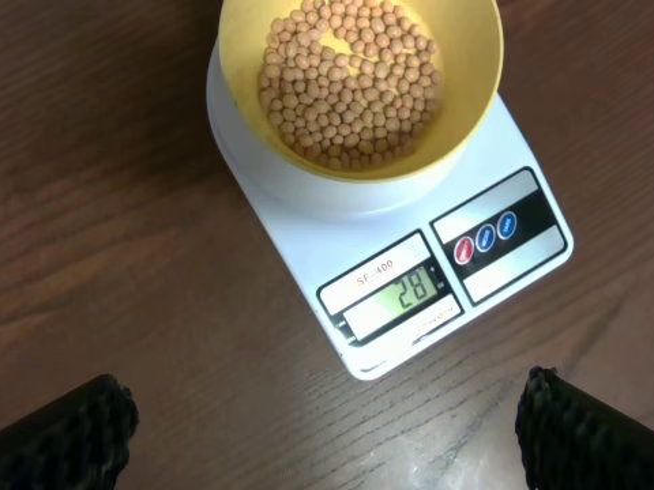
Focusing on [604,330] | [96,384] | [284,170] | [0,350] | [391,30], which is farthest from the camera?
[604,330]

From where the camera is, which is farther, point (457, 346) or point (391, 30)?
point (457, 346)

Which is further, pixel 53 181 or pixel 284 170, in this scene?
pixel 53 181

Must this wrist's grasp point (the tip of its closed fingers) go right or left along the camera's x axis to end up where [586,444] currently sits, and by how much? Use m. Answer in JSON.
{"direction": "right", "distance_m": 0.049}

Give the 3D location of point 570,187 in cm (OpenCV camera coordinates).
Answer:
(15.1, -3.6, 27.3)

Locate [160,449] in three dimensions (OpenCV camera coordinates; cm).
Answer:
(-9.6, 11.8, 25.2)

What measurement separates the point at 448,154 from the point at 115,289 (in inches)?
7.76

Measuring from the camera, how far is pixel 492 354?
26.6 cm

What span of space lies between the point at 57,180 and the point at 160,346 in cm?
11.3

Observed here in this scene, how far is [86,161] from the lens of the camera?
0.842 feet

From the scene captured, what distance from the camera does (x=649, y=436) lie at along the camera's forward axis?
70mm

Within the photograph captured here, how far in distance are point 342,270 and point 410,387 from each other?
0.280 feet

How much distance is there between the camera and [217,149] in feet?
0.857

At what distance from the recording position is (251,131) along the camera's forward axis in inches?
7.18

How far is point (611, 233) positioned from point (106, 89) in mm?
319

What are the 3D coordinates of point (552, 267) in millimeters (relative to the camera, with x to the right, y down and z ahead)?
(131, 13, 256)

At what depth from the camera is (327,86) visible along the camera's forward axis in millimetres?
215

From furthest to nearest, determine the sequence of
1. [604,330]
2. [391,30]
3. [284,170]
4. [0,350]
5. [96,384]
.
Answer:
[604,330] > [0,350] > [391,30] > [284,170] > [96,384]

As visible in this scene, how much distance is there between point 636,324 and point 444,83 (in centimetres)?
19.5

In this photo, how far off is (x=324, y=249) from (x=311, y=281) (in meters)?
0.018

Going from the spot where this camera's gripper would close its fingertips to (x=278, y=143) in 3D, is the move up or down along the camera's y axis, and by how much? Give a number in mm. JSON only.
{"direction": "up", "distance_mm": 80}

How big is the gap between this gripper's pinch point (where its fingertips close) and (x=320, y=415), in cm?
17.6

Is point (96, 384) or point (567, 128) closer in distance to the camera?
point (96, 384)

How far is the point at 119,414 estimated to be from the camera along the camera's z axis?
0.096 metres

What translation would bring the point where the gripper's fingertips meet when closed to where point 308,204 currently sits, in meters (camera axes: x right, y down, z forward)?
(-0.009, -0.054, 0.121)

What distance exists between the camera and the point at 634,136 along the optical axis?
277mm

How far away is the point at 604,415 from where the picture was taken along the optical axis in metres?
0.077
